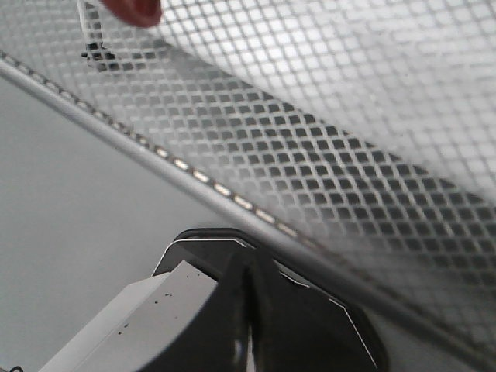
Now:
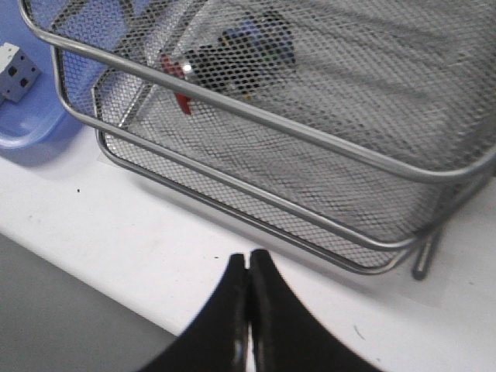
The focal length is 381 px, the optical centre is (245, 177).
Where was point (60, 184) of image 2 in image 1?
out of view
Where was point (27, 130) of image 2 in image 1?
out of view
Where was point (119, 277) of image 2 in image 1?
[247, 42]
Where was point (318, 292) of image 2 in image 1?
out of view
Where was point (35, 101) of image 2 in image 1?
out of view
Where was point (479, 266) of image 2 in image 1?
out of view
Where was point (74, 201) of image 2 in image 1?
out of view
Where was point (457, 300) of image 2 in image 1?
out of view
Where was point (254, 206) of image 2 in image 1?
out of view
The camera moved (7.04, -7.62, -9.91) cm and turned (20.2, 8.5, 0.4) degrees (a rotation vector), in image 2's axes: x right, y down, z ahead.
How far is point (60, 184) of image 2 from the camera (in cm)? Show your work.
In image 1: out of view, so can't triangulate
Depth by eye ~ 34.4 cm
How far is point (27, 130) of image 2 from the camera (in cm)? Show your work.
In image 1: out of view, so can't triangulate
Depth by eye ~ 37.0 cm
